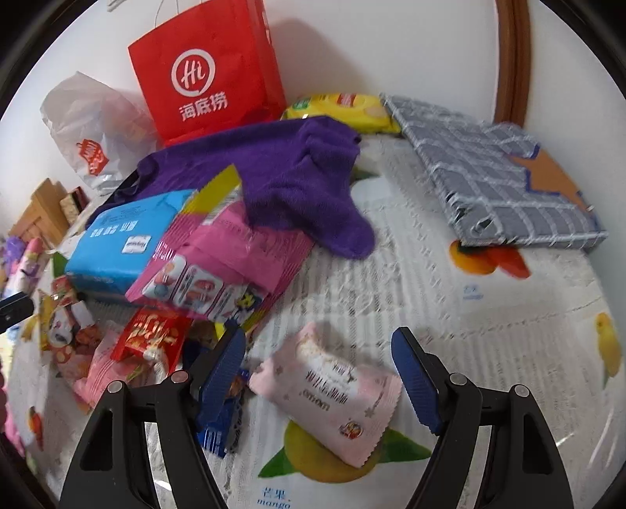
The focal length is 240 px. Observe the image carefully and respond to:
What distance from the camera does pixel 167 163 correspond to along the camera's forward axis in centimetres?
34.0

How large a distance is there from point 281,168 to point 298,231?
0.122m

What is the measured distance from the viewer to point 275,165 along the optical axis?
10.82 inches

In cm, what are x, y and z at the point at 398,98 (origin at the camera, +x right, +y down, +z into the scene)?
(14.8, -31.0, 34.9)

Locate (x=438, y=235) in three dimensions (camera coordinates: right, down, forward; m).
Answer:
(0.097, -0.025, 0.176)

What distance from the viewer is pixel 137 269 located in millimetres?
119

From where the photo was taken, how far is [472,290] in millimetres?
142

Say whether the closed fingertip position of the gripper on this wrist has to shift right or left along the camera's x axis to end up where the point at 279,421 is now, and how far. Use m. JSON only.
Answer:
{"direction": "left", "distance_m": 0.022}

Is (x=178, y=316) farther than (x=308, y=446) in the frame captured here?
Yes

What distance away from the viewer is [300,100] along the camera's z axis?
32.9 centimetres

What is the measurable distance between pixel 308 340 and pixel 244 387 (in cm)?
4.8

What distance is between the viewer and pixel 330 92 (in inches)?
14.48

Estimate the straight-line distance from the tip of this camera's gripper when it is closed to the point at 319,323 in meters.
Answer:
0.017

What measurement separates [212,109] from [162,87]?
109mm

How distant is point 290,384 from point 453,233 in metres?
0.166

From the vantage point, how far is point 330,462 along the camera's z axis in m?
0.091

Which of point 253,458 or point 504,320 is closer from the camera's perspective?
point 253,458

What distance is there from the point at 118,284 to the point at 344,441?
0.178 meters

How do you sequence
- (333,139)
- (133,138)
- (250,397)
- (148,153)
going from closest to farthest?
1. (250,397)
2. (333,139)
3. (133,138)
4. (148,153)

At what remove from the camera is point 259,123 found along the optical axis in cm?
30.9

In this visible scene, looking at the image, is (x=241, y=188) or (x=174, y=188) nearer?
(x=241, y=188)

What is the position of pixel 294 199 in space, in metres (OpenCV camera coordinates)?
(-0.018, -0.049, 0.171)

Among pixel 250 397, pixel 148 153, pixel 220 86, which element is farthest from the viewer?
pixel 148 153

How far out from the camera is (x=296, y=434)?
0.104 meters

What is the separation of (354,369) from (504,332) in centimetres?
10.6

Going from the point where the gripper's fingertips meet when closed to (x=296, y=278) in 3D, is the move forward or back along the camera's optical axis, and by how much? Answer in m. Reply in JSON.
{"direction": "forward", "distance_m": 0.041}

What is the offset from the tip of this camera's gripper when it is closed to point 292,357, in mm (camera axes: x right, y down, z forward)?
(-15, 11, -9)
